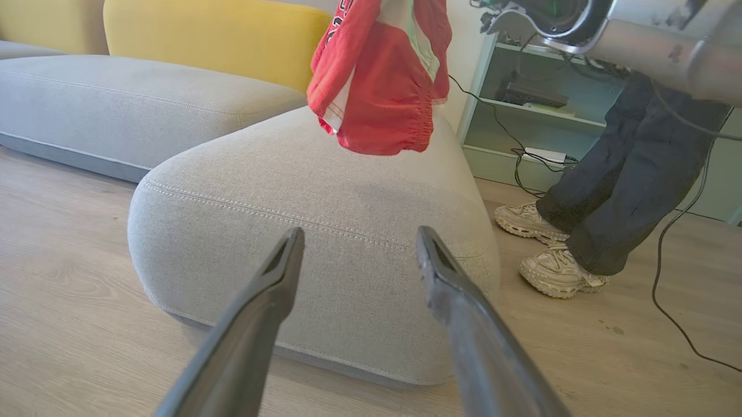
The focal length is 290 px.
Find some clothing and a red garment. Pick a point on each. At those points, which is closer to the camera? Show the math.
Clothing: at (614, 194), depth ≈ 77.2 cm
Red garment: at (379, 81), depth ≈ 26.4 cm
Comparison: 26.4 < 77.2
Closer: red garment
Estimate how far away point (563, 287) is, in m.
0.83
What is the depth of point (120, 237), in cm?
76.8
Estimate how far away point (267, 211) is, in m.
0.38
